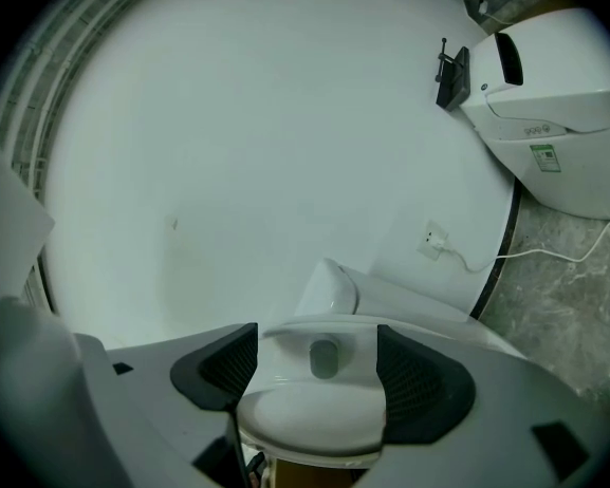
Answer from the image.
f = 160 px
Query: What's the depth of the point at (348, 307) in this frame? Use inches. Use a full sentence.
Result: From the viewpoint of this photo, the point at (348, 307) is 5.0 inches away.
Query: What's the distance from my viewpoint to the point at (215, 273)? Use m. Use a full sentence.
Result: The camera is separated from the point at (215, 273) by 0.336 meters.
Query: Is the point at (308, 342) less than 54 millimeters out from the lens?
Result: no
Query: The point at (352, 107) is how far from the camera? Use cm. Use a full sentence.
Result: The estimated depth of the point at (352, 107) from the camera is 28.2 centimeters.
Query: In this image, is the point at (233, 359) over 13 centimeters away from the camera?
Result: no
